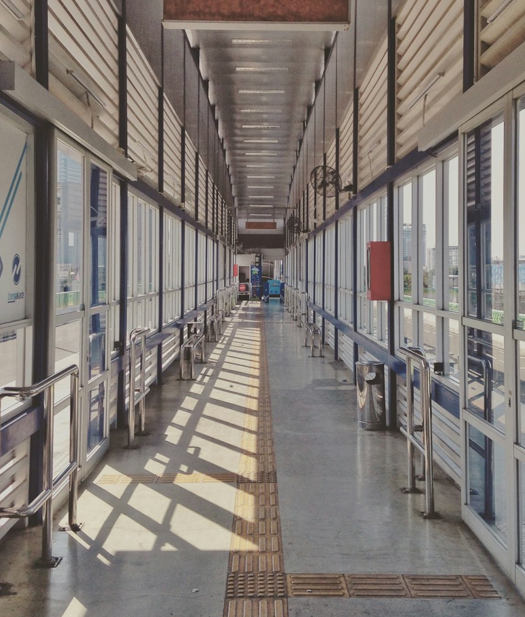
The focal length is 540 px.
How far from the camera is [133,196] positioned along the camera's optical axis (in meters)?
6.10

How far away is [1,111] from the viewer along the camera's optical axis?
2.75m

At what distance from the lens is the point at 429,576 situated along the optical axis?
8.79ft

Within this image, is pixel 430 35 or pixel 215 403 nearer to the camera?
pixel 430 35

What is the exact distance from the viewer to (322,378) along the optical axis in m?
8.08

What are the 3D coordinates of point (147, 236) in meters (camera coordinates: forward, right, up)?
(7.24, -1.52, 0.95)

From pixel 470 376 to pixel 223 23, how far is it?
269 cm

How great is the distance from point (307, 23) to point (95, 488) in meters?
3.44

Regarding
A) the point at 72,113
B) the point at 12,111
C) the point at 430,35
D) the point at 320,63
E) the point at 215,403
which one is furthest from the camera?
the point at 320,63

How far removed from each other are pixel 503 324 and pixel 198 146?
935 centimetres

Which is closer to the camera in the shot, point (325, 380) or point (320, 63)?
point (325, 380)

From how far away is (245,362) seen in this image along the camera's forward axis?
31.2 ft

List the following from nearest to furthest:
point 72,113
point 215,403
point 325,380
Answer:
1. point 72,113
2. point 215,403
3. point 325,380

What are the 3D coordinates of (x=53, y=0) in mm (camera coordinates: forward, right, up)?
(3372, -1292, 1900)

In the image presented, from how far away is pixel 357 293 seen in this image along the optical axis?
7750mm

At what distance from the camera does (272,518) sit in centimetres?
336

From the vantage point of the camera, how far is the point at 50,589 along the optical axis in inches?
101

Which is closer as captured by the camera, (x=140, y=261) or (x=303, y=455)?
(x=303, y=455)

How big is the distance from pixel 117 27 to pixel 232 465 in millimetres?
4079

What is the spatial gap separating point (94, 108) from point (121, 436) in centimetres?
293

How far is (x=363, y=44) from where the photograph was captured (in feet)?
21.2

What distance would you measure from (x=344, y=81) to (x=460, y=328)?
5.68 meters

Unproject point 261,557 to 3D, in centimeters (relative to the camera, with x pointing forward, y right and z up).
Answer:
(286, 0, -130)
